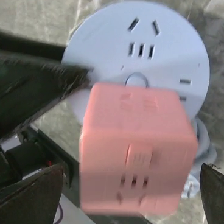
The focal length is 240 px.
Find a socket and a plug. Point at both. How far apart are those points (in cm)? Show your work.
Socket: at (140, 44), depth: about 15.1 cm
Plug: at (134, 157), depth: about 11.6 cm
Offset across the image: about 6.9 cm
Depth offset = 15.1 - 11.6 = 3.5 cm
Total distance = sqrt(offset across the image^2 + depth offset^2) = sqrt(6.9^2 + 3.5^2) = 7.7 cm
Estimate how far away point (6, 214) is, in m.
0.088
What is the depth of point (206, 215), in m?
0.134
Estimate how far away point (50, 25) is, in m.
0.325
